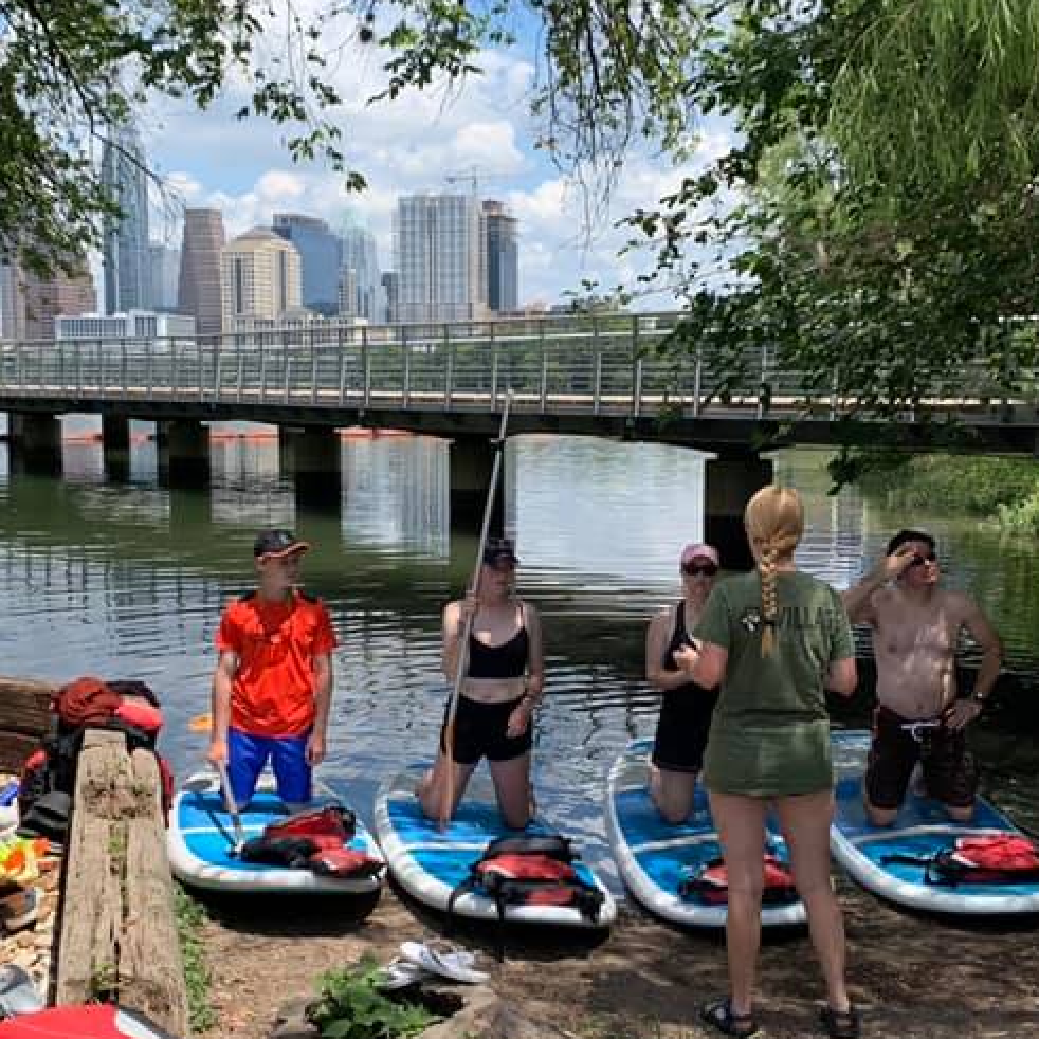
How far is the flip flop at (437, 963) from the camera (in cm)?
472.3
